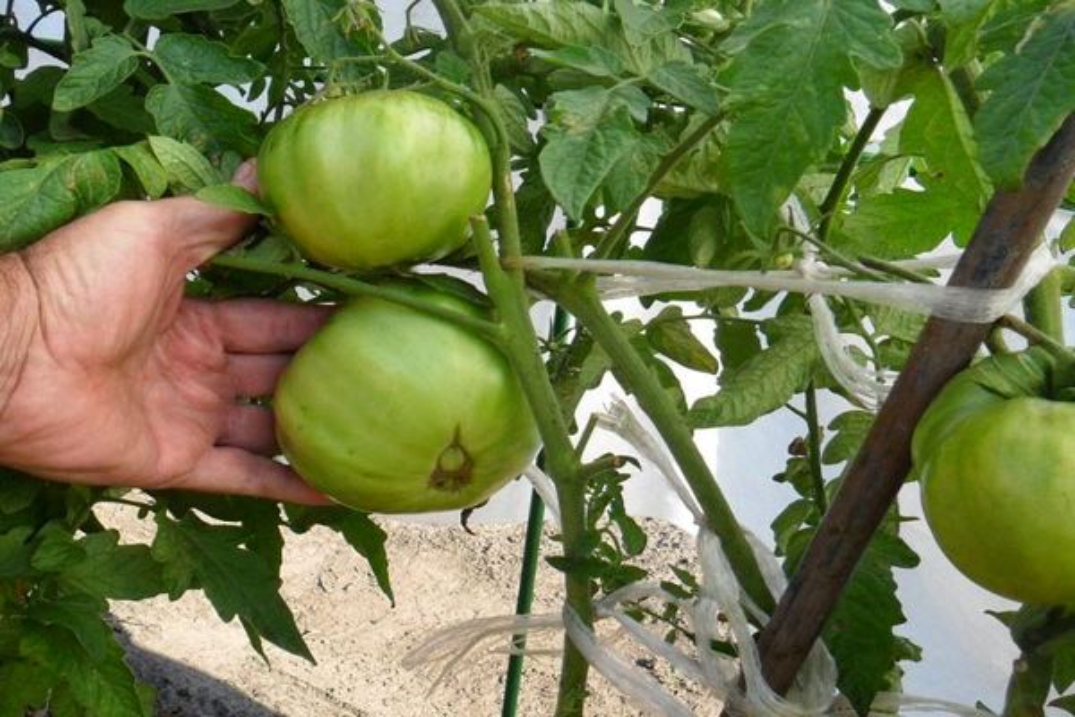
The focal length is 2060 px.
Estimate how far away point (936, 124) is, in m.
0.928
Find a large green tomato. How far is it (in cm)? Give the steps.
Position in the image: (404, 409)
Edge pixels: (278, 386), (536, 434)
Apparent size = √((536 - 278)² + (434 - 386)²) = 262 px
Actual size ≈ 12.5 cm
Depth = focal length × actual size / apparent size = 2060 × 12.5 / 262 = 98.3 cm
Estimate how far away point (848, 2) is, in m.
0.805
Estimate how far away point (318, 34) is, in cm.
100.2
